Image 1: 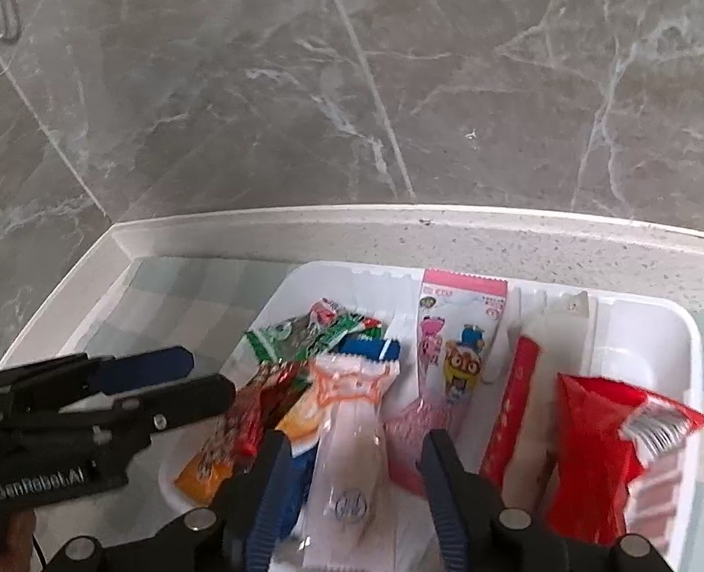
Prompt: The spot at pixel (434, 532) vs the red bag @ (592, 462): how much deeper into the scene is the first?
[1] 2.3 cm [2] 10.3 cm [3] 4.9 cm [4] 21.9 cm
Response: 3

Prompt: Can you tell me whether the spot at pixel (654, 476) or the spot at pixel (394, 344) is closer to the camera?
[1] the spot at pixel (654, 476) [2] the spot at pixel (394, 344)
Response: 1

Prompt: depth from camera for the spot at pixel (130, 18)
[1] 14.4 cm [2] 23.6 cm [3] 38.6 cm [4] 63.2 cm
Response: 2

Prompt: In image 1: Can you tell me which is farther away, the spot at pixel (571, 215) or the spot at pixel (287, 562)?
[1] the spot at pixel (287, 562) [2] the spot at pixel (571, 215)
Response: 2

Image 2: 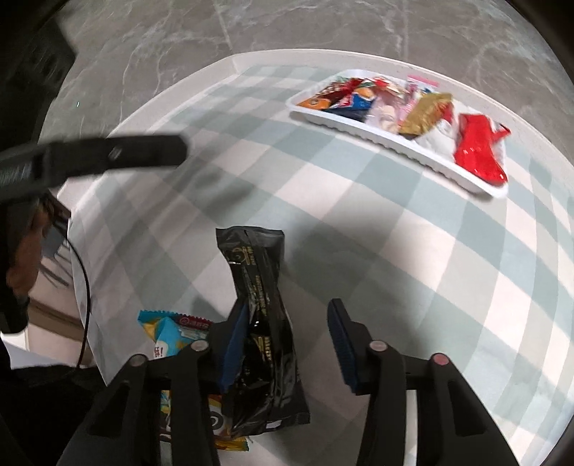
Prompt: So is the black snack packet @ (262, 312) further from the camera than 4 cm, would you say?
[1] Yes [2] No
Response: 1

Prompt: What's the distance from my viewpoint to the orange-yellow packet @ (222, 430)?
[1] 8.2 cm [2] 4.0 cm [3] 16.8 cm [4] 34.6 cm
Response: 1

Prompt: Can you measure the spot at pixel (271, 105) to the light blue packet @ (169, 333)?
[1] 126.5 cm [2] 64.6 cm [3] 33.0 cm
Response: 3

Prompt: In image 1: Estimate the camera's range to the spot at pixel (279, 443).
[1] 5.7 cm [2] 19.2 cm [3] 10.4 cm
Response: 3

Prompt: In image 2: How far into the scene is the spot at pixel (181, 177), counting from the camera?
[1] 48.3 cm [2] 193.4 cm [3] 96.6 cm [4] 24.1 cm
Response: 4

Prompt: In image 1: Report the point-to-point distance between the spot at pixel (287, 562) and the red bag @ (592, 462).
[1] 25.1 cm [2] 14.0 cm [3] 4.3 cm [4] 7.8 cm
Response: 2

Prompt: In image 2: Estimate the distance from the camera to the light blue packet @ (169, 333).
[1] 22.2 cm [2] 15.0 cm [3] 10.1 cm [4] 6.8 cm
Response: 3

